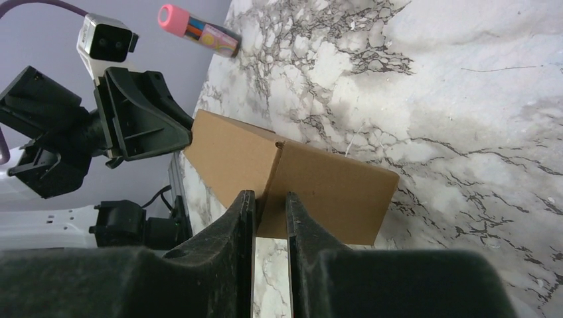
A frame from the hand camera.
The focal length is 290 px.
For the point at <222, 22> and the point at <441, 171>, whose distance to the camera is larger? Answer: the point at <222, 22>
Given the point at <373, 182> and the point at <240, 42>, return the one closer to the camera. Answer: the point at <373, 182>
Which lies at a shorter distance from the camera: the point at <37, 79> or the point at <147, 35>? Answer: the point at <37, 79>
What's the depth of the point at <429, 121> in this frame? Answer: 17.6 cm
